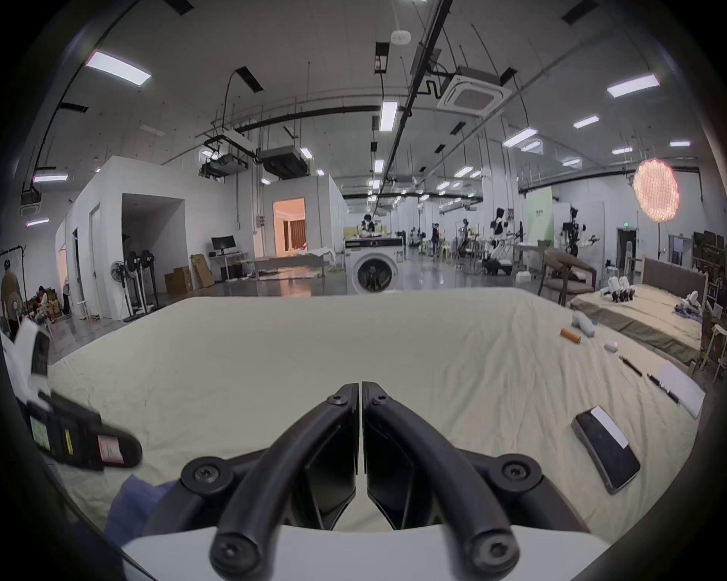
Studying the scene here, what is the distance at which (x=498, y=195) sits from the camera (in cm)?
576.8

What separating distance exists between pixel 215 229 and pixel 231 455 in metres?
6.838

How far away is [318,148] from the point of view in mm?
7854

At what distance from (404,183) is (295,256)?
7105 mm

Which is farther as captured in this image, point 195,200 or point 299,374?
point 195,200

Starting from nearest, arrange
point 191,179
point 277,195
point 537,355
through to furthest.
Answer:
point 537,355
point 191,179
point 277,195

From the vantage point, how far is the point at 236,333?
0.620 m

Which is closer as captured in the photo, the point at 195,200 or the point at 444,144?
the point at 195,200

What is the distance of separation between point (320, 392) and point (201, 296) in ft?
16.172

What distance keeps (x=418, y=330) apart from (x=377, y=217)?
7.616 metres

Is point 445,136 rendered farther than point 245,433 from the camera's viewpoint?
Yes

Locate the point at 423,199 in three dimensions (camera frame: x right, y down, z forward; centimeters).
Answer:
(220.7, -337.3, 735.6)

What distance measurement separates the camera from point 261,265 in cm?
211.3

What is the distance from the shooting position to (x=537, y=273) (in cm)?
437.9

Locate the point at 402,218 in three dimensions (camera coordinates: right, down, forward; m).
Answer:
(1.420, -2.627, 7.558)

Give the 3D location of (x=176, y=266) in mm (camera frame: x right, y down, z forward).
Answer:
(-4859, -622, 4241)

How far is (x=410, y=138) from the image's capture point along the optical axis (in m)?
7.461

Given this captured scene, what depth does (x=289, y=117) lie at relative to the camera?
3592mm

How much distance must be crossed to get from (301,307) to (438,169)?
8.998m

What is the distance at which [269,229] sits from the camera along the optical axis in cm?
672.5

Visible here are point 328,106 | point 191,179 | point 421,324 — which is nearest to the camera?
point 421,324

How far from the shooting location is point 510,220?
586.8cm

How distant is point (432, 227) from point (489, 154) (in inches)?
134.71
